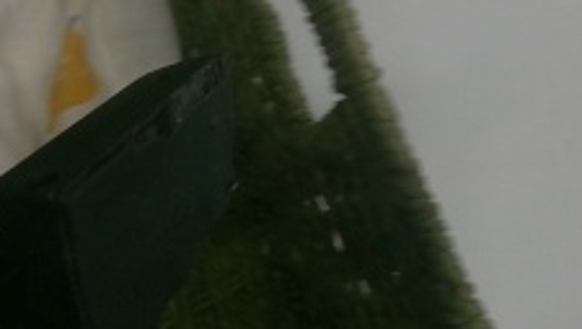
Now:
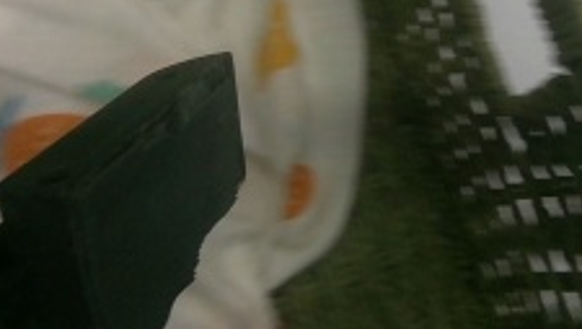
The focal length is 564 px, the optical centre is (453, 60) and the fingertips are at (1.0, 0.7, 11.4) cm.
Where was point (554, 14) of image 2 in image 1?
[328, 40]
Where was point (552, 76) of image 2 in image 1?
[335, 104]
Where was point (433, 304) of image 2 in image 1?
out of view
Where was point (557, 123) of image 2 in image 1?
[343, 150]
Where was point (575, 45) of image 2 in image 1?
[344, 72]
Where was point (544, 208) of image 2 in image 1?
[346, 237]
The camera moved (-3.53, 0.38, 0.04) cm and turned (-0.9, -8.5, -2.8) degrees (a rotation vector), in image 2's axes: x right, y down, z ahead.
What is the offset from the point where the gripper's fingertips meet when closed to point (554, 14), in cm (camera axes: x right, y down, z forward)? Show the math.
Match in image 1: (328, 40)
Lens distortion: small
With the camera's turn undone = (328, 40) rotated by (0.9, 8.5, 2.8) degrees = (415, 28)
Parallax in x = 415 − 554 = -139 px
Pixels from centre = 415 − 453 = -38 px
Depth = (focal length × move right − pixels from centre × move ahead) / parallax = (564 × (-3.53) − (-38) × 0.04) / (-139) = (-1990.92 − (-1.52)) / (-139) = -1989.4 / (-139) = 14.3 cm
Right of the camera = (x − centre x) × depth / focal length = (554 − 453) × 14.3 / 564 = 2.6 cm
Down from the camera = (y − centre y) × depth / focal length = (14 − 60) × 14.3 / 564 = -1.2 cm
Offset = (right, down, depth) − fingertips = (2.6, -1.2, 14.3) − (1.0, 0.7, 11.4) = (1.6, -1.9, 2.9) cm
Would closing now pinch that exact spot? no
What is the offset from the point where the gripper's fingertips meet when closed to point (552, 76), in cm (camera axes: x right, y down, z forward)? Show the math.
Match in image 1: (335, 104)
Lens distortion: small
With the camera's turn undone = (335, 104) rotated by (0.9, 8.5, 2.8) degrees = (419, 91)
Parallax in x = 419 − 552 = -133 px
Pixels from centre = 419 − 453 = -34 px
Depth = (focal length × move right − pixels from centre × move ahead) / parallax = (564 × (-3.53) − (-34) × 0.04) / (-133) = (-1990.92 − (-1.36)) / (-133) = -1989.56 / (-133) = 15.0 cm
Right of the camera = (x − centre x) × depth / focal length = (552 − 453) × 15.0 / 564 = 2.6 cm
Down from the camera = (y − centre y) × depth / focal length = (76 − 60) × 15.0 / 564 = 0.4 cm
Offset = (right, down, depth) − fingertips = (2.6, 0.4, 15.0) − (1.0, 0.7, 11.4) = (1.6, -0.3, 3.6) cm
Would closing now pinch that exact spot? no
